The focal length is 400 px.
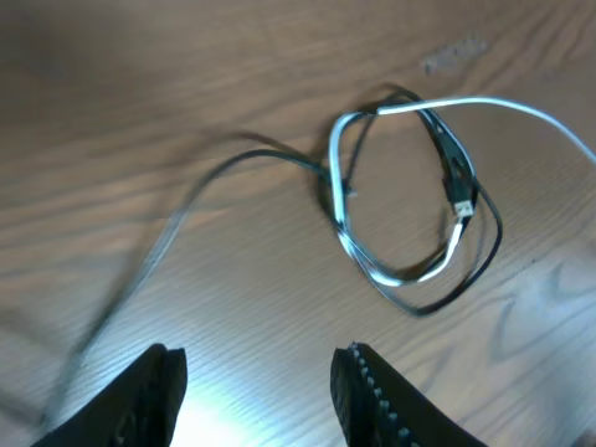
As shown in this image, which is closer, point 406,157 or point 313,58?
point 313,58

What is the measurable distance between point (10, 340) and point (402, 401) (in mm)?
221

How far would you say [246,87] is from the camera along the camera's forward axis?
27.3cm

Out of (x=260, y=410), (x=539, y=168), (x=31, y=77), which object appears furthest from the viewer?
(x=539, y=168)

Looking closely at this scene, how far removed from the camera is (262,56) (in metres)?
0.279

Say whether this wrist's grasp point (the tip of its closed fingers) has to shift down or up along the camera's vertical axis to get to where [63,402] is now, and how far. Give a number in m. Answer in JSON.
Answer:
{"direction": "down", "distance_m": 0.067}

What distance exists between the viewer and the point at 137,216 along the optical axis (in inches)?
9.31

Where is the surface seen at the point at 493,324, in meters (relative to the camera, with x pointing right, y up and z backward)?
(0.173, -0.090, -0.374)

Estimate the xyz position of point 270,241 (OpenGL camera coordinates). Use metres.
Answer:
(-0.020, -0.012, -0.277)

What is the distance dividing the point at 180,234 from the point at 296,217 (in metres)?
0.082

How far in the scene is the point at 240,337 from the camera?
26.4 cm

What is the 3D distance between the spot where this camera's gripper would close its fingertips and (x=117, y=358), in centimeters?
17.1

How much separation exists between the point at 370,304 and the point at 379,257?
1.45 inches

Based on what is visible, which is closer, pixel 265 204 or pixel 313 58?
pixel 265 204

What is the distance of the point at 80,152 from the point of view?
0.731ft

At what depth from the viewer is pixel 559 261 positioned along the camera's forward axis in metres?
0.420

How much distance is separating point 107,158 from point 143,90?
0.159 feet

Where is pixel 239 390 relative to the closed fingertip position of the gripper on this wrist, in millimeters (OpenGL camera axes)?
(-29, -76, -168)

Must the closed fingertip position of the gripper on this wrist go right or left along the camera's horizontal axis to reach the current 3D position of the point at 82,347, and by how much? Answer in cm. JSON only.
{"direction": "left", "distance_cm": 11.4}

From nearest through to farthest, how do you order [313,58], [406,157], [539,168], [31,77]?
[31,77] → [313,58] → [406,157] → [539,168]

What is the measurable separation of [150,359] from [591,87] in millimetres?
536

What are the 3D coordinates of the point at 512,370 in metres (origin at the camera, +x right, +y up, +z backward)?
(0.193, -0.134, -0.383)

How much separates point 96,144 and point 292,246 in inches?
5.61

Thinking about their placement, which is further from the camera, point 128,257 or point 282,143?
point 282,143

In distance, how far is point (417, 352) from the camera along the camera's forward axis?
0.333 metres

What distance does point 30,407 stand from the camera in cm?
20.7

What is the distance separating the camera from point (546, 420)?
1.319 feet
